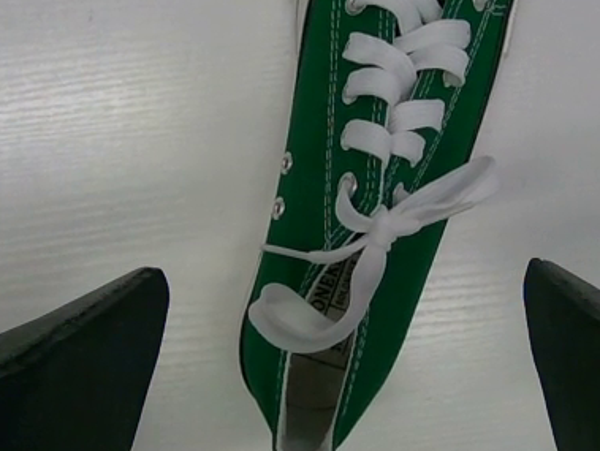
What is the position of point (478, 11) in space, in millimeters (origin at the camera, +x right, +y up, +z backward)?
(70, 83, -234)

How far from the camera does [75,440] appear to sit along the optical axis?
0.356ft

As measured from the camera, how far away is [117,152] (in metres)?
0.274

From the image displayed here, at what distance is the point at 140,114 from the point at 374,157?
121 mm

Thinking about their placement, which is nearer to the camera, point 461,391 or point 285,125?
point 285,125

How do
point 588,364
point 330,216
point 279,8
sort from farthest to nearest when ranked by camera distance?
point 279,8
point 330,216
point 588,364

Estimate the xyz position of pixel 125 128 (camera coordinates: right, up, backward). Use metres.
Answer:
(-0.074, 0.041, -0.273)

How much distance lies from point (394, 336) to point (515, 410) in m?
0.098

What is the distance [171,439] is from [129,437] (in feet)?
0.558

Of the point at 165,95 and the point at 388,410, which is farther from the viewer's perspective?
the point at 388,410

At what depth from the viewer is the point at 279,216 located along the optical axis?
0.239 metres

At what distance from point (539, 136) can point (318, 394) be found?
0.157m

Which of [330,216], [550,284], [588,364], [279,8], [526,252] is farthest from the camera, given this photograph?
[526,252]

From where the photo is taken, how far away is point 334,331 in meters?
0.193

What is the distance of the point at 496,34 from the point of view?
0.246 m

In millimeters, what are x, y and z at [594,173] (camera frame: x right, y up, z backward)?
(141, 25, -286)

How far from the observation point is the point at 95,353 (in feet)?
0.380

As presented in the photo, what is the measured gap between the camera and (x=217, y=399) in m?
0.291

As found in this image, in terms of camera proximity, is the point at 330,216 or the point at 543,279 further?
the point at 330,216

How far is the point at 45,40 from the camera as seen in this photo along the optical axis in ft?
0.876

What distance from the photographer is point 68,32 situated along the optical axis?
267 mm

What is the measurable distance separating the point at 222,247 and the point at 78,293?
2.53 inches

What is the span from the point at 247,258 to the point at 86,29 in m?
0.118
